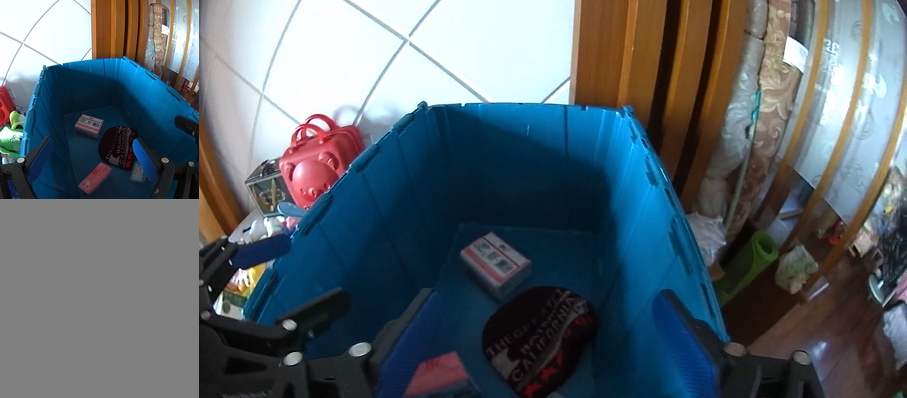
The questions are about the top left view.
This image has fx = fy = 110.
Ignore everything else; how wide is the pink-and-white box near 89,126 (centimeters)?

11.4

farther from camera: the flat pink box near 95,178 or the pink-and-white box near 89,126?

pink-and-white box

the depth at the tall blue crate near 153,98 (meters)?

0.336

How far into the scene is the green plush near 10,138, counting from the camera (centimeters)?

34.7

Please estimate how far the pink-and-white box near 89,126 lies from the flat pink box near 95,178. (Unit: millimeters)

242

